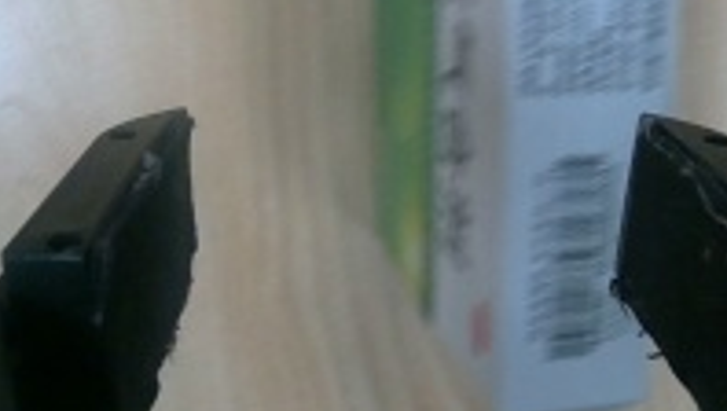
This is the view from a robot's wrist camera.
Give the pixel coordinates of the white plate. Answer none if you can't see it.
none

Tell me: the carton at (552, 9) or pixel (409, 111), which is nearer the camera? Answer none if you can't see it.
The carton at (552, 9)

